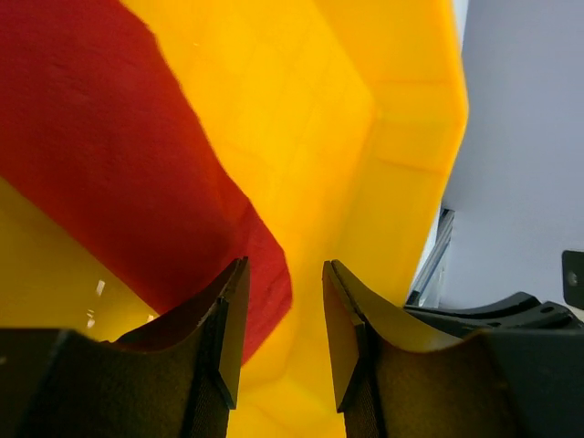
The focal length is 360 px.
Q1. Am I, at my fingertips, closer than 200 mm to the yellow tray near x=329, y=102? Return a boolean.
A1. true

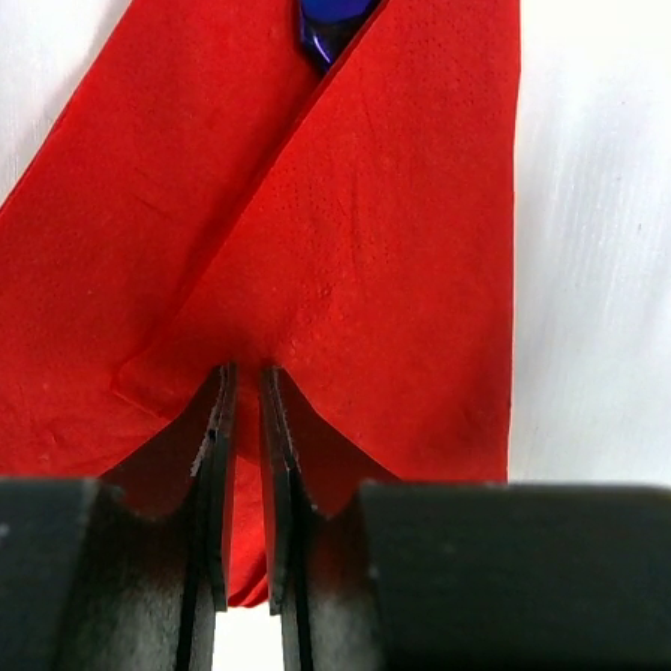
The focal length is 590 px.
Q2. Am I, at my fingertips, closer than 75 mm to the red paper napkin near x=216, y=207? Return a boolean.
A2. true

